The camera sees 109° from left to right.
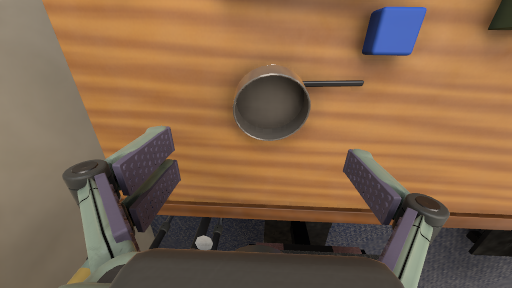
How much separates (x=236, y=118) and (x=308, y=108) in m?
0.09

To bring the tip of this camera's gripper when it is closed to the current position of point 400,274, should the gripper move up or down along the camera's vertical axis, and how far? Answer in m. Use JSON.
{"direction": "down", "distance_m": 0.029}

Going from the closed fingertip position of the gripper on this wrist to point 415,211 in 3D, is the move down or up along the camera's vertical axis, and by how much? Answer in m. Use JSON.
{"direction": "down", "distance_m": 0.019}

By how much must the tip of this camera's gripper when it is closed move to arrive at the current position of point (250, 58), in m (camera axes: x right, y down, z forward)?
(-0.010, -0.120, 0.106)

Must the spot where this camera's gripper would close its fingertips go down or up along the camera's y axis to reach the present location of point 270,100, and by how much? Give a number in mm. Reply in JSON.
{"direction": "up", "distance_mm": 67}

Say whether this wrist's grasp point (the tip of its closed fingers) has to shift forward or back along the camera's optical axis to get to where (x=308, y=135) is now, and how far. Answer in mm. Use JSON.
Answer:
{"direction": "forward", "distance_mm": 151}

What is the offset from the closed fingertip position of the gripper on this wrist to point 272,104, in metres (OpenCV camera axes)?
(0.020, -0.063, 0.118)

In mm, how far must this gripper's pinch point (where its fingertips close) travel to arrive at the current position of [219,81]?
162

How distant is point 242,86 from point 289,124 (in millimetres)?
95

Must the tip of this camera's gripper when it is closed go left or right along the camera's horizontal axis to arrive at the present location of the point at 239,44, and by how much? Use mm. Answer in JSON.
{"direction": "left", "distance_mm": 24}

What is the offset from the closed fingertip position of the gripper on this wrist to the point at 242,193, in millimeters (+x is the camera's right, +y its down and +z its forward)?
(-28, 82, 208)

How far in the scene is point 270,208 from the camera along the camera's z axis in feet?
1.12

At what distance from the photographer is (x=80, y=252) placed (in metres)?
0.91

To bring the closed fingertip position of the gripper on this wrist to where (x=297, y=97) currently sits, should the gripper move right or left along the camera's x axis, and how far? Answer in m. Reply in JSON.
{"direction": "right", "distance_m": 0.052}

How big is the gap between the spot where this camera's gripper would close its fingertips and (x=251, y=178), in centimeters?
19.9

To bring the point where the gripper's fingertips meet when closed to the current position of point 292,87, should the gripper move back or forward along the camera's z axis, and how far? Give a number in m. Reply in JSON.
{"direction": "forward", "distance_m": 0.102}

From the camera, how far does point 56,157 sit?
0.79 meters

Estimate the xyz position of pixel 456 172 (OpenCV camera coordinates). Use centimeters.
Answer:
(32.9, 4.7, 30.3)

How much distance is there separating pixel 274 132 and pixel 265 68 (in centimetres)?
9.3

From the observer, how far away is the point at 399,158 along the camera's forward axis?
0.29 metres
